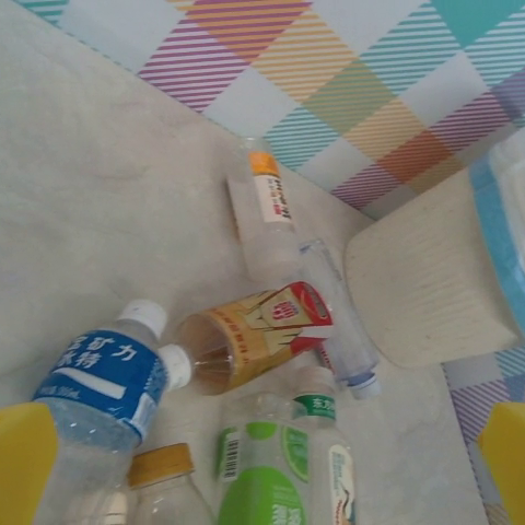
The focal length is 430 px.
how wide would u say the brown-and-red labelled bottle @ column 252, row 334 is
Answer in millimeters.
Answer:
About 60 mm.
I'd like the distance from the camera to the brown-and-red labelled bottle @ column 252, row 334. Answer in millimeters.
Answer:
Roughly 322 mm.
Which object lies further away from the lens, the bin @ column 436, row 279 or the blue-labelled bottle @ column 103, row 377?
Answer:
Farther: the bin
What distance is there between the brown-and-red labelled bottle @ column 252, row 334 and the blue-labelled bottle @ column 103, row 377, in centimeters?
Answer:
It comes to 12.0 cm.
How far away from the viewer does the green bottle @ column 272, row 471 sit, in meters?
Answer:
Around 0.295 m.
